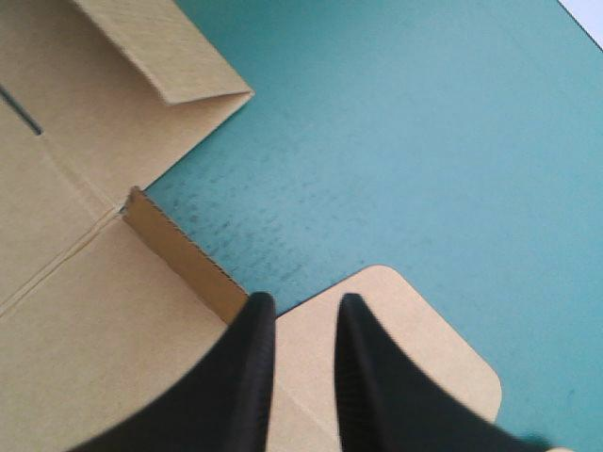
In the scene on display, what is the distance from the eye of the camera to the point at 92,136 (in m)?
0.267

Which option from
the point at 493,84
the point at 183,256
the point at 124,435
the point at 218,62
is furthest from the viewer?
the point at 493,84

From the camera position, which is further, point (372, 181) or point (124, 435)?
point (372, 181)

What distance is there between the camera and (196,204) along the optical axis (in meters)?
0.277

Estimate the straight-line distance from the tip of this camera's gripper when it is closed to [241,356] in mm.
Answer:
38

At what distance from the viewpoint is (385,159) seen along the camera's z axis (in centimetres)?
31.0

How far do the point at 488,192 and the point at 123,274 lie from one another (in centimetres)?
24.3

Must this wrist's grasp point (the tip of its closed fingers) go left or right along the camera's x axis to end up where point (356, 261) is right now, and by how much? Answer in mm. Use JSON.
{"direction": "right", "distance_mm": 35}

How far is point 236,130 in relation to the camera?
0.945ft

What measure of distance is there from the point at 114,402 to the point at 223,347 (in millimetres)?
202

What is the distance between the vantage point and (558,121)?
346 mm

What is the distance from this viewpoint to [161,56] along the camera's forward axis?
0.246 meters

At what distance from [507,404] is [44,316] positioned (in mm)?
289

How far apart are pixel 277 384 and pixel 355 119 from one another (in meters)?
0.173

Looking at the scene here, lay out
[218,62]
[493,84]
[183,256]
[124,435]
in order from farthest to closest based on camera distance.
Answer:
[493,84] → [218,62] → [183,256] → [124,435]

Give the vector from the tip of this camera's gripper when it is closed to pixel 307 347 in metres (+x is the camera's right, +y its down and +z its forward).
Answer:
(0.003, 0.055, 0.161)

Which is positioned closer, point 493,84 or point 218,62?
point 218,62

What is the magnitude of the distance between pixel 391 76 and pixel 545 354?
21.7cm

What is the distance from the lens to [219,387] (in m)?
0.076

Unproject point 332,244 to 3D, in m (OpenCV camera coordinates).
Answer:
(0.020, 0.026, 0.295)

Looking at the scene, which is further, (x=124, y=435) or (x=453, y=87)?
(x=453, y=87)

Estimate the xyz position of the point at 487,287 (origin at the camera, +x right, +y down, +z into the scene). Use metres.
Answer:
(0.127, 0.057, 0.317)

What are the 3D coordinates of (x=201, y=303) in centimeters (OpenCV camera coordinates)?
(-5.7, 5.8, 27.1)

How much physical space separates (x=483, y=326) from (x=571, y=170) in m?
0.134

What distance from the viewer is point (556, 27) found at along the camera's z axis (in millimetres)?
355

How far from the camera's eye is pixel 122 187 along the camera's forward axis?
0.879ft

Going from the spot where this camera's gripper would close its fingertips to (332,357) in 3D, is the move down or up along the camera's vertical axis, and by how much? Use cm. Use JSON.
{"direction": "down", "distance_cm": 6.2}
